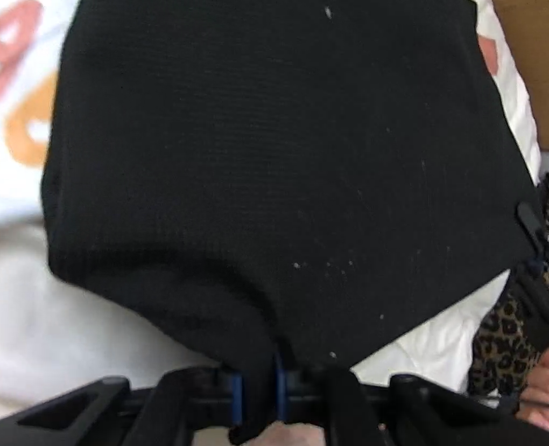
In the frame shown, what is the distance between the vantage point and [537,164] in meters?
0.480

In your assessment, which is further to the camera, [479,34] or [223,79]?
[479,34]

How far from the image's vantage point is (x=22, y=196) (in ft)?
0.355

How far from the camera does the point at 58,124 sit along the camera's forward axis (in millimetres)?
117

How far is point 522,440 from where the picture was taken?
2.30 inches

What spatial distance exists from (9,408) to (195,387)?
73 millimetres

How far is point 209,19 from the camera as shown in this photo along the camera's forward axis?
5.60 inches

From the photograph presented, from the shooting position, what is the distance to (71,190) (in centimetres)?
11.2

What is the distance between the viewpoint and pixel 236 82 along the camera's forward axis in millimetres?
149

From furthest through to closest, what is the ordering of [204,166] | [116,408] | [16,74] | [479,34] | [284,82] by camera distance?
1. [479,34]
2. [284,82]
3. [204,166]
4. [16,74]
5. [116,408]

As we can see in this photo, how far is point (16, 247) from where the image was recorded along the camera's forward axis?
0.109m

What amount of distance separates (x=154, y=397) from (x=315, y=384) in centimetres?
4.6

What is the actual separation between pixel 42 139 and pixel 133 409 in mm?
89

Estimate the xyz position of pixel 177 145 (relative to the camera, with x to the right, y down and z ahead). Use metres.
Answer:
(-0.033, -0.027, 0.134)

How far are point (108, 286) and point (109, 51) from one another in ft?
0.265

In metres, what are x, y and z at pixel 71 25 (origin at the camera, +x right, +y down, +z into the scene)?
(-0.070, -0.072, 0.115)

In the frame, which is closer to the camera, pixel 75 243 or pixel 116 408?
pixel 116 408

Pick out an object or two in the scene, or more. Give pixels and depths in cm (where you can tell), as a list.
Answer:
- black knit cloth (280, 104)
- leopard print fabric (512, 336): 38.6 cm
